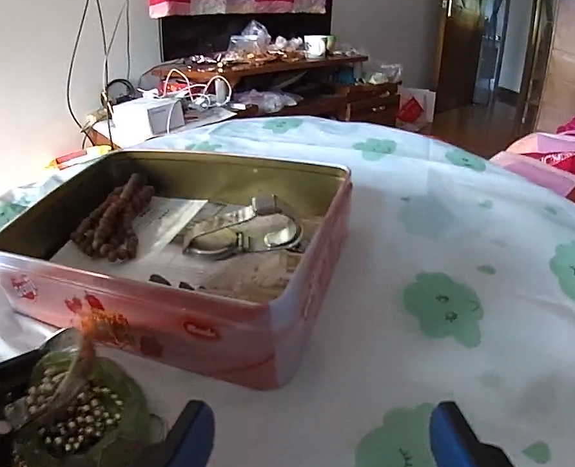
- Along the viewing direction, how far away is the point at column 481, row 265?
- The point at column 481, row 265 appears at a camera distance of 23.9 centimeters.
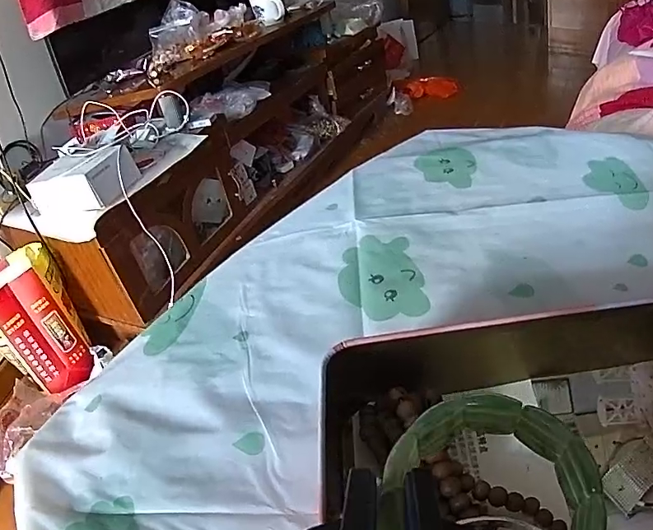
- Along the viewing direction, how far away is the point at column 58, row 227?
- The point at column 58, row 227 appears at a camera distance of 99.9 centimeters.
